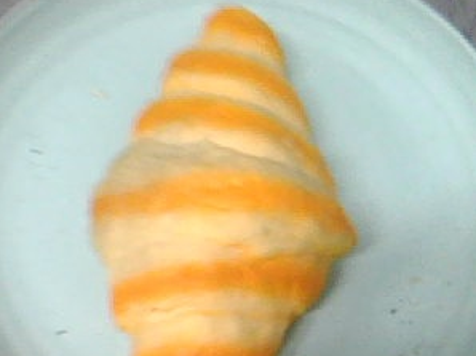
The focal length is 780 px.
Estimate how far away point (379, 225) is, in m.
0.276
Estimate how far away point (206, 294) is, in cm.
22.7
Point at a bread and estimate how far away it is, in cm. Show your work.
Position in the image: (221, 224)
Endpoints: (104, 261), (333, 185)
Size in pixels = √((333 − 104)² + (261 − 185)²) = 241 px
Actual size ≈ 7.6 cm
Depth = focal length × actual size / size in pixels = 780 × 7.6 / 241 = 24.6 cm
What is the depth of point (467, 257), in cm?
26.4
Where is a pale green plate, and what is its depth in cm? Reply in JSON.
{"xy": [419, 136], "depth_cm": 28.5}
